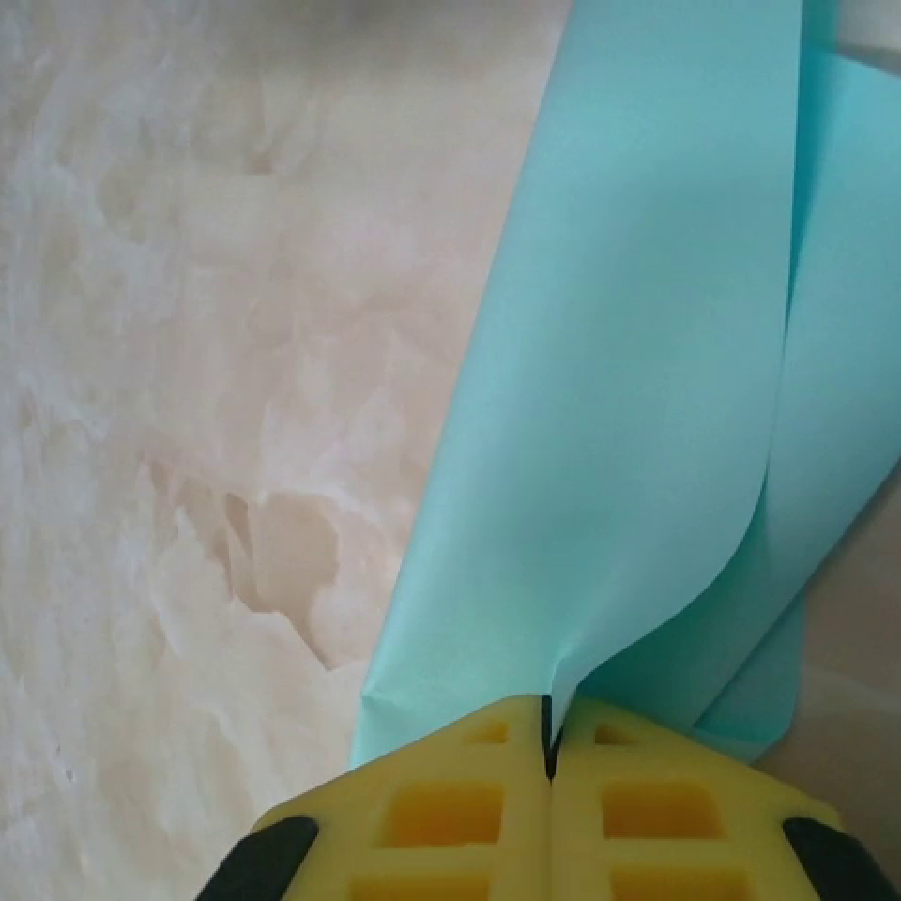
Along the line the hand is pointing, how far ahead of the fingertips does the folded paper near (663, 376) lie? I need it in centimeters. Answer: about 1.2cm
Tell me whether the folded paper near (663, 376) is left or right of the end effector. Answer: right
